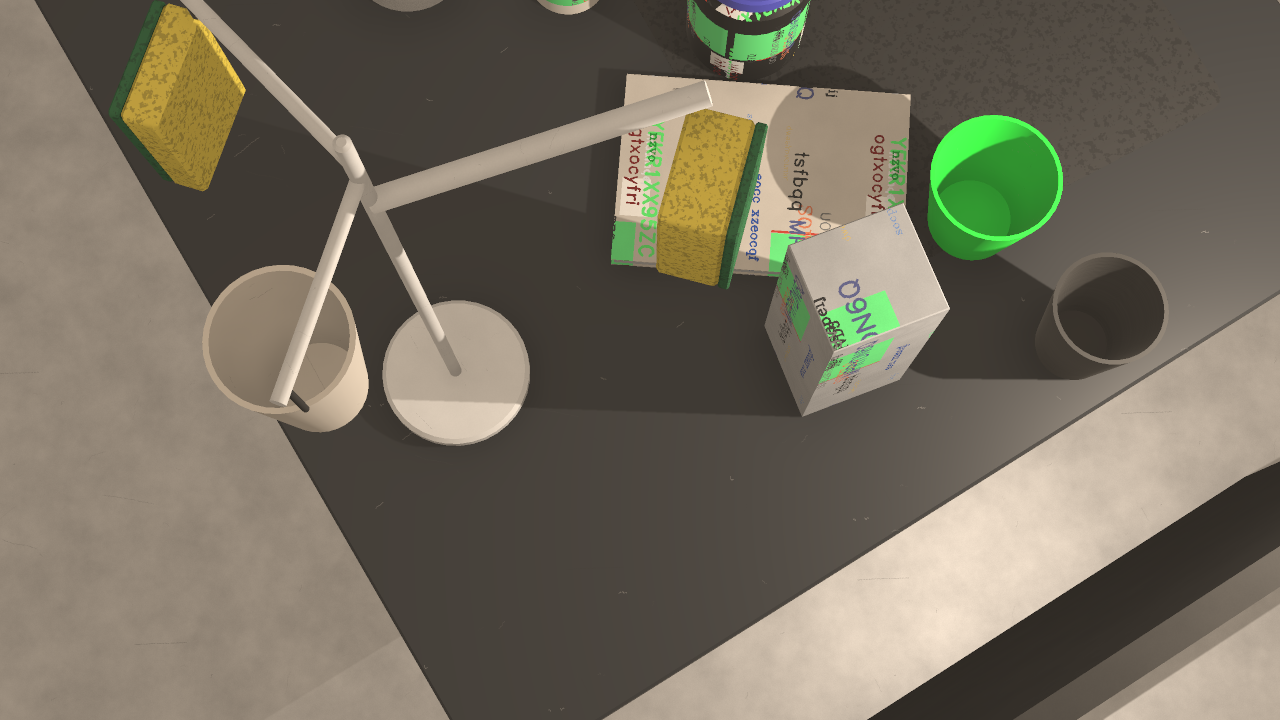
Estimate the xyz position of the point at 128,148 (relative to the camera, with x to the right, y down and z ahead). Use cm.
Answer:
(-37.9, -15.7, 123.0)

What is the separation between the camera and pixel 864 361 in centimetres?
105.9

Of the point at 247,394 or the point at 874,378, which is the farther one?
the point at 874,378

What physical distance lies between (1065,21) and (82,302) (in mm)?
1136

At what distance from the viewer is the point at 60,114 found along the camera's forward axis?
1.905 meters

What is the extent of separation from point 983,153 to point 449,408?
42.0 cm

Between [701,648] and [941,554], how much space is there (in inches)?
27.65

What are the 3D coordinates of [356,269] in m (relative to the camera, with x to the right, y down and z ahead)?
(-0.207, -0.066, 1.209)

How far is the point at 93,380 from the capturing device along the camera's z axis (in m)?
1.834

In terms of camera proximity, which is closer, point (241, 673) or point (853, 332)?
point (853, 332)

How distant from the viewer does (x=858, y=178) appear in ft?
3.973

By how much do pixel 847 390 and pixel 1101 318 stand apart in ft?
0.651

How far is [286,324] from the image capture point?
872 millimetres

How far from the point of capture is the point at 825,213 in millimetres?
1205

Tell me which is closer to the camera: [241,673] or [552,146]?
[552,146]

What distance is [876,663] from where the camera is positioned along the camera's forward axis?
5.790 feet

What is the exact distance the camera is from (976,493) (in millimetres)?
1805
